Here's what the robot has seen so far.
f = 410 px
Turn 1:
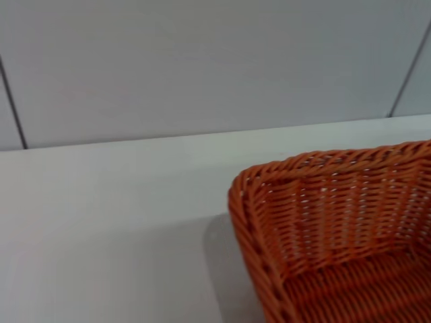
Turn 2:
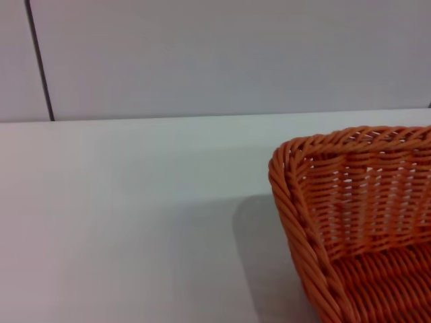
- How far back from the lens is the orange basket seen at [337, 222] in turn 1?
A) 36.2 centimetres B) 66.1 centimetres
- A
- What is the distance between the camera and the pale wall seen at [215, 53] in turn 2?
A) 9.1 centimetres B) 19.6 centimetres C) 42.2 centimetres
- C
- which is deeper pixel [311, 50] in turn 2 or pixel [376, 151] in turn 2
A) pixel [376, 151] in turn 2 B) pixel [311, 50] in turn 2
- B
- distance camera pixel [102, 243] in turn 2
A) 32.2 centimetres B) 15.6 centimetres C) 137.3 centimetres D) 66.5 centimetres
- A
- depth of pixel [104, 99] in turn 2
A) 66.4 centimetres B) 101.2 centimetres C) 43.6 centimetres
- C
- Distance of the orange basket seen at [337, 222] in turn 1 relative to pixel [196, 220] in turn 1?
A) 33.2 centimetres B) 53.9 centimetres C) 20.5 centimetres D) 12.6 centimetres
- D
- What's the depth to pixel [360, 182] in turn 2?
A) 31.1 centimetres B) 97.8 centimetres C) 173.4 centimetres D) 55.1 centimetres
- A
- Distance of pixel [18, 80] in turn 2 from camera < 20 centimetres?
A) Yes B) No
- B
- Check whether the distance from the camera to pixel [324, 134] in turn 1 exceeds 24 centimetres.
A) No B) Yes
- B
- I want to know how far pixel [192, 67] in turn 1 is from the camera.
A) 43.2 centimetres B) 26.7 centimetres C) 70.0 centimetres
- A
